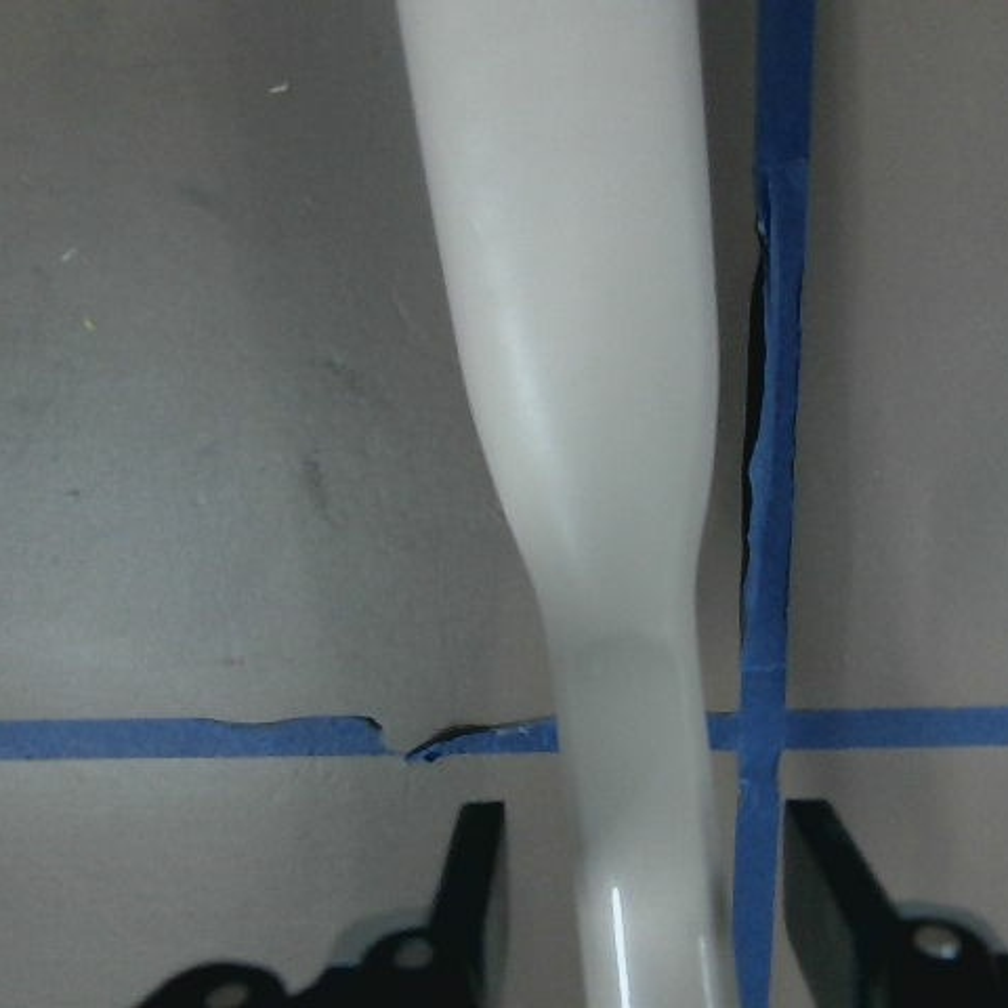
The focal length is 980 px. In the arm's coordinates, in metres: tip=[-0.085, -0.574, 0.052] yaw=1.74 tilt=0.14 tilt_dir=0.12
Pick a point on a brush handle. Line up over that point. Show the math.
Brush handle: pixel (559, 106)
Where the gripper would land: (643, 858)
Error right in the picture ~ -0.011 m
Error up in the picture ~ 0.115 m
Picture right, in the arm's axes = (cos(yaw), sin(yaw)) = (cos(1.74), sin(1.74)) = (-0.168, 0.986)
Picture up, in the arm's axes = (-sin(yaw), cos(yaw)) = (-0.986, -0.168)
Move = error right * picture right + error up * picture up = -0.011 * (-0.168, 0.986) + 0.115 * (-0.986, -0.168) = (-0.112, -0.030) m
New position = tip + move = (-0.085, -0.574) + (-0.112, -0.030) = (-0.197, -0.604) m
Length of the move = sqrt((-0.112)**2 + (-0.030)**2) = 0.116 m
Already lined up (within 0.02 m)? 0.116 >= 0.02, so no
